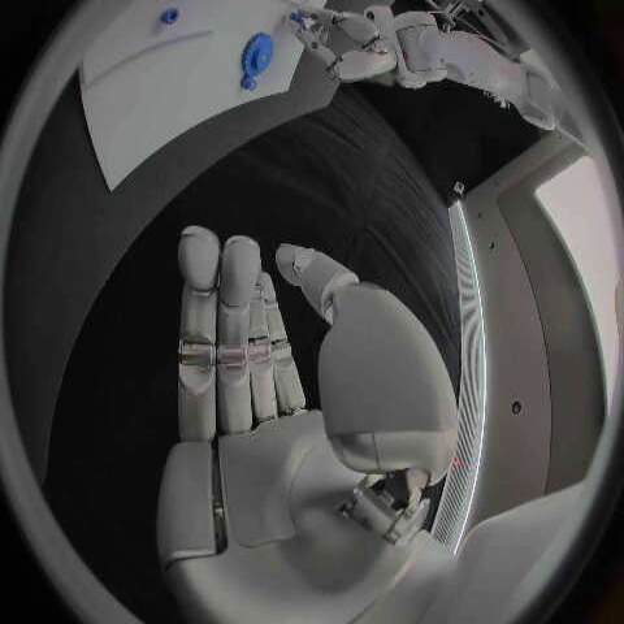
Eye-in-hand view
Question: Depth of the spot at x=402, y=259 from the viewer in inches? Roughly is fine.
Answer: 41 in

Question: Camera distance of the spot at x=358, y=229 in inches? Roughly is fine.
Answer: 35 in

Question: Need to know the nearer one: the spot at x=352, y=250 or the spot at x=425, y=303.
Answer: The spot at x=352, y=250

Question: Need the closer of the spot at x=384, y=234 and the spot at x=212, y=137 to the camera.
Answer: The spot at x=212, y=137

